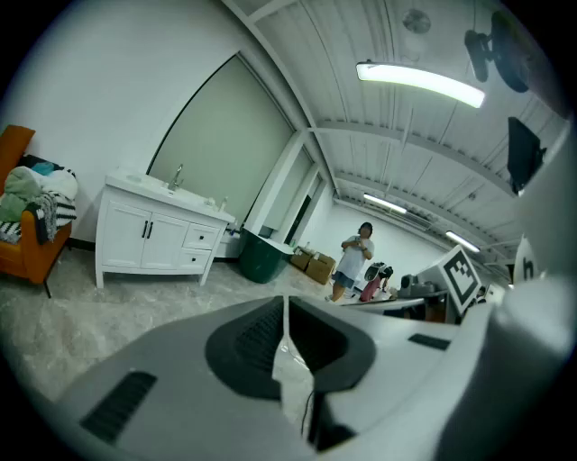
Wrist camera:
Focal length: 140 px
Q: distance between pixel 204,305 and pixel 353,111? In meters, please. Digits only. 3.07
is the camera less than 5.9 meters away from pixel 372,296 yes
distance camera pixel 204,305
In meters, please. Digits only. 1.00
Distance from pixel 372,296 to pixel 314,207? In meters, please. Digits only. 2.99
